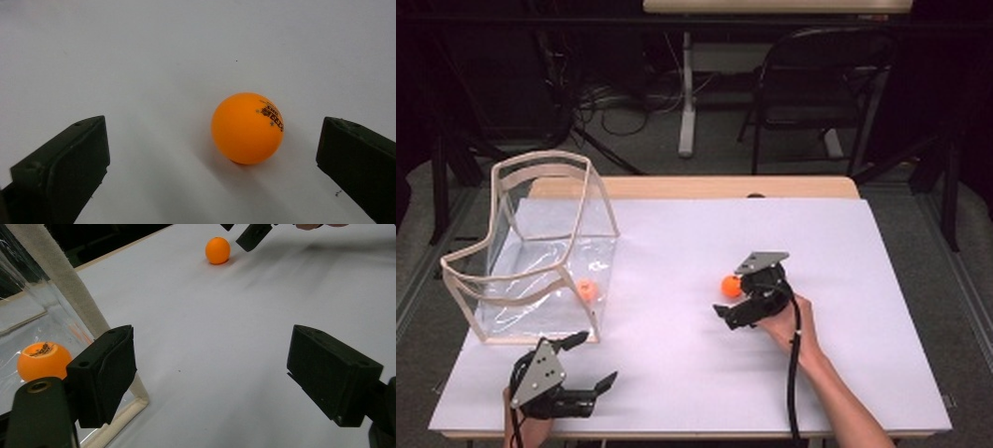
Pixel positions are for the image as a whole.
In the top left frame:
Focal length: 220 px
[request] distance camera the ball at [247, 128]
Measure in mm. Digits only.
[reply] 105
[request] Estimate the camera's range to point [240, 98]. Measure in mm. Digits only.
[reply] 114
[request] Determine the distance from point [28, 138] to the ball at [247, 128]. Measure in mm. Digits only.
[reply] 134
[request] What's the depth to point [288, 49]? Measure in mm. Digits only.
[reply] 179
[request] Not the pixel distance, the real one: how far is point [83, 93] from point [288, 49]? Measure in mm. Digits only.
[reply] 163
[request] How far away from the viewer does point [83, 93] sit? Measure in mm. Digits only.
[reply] 151
